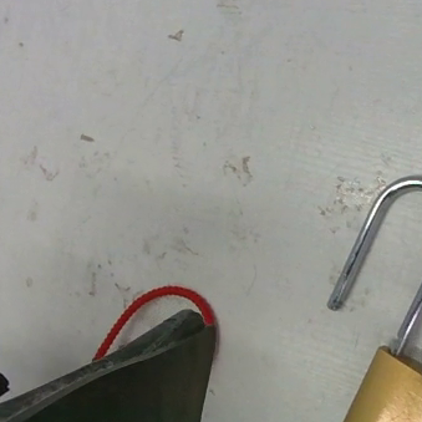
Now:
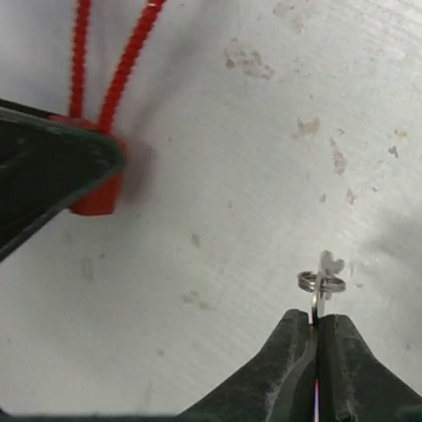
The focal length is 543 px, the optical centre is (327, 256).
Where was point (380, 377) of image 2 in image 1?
on the gripper
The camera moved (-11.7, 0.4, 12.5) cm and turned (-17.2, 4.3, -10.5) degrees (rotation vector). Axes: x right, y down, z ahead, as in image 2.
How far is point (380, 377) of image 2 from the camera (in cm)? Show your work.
Match in image 1: it moves with the camera, so can't triangulate
Estimated depth ≈ 9.6 cm
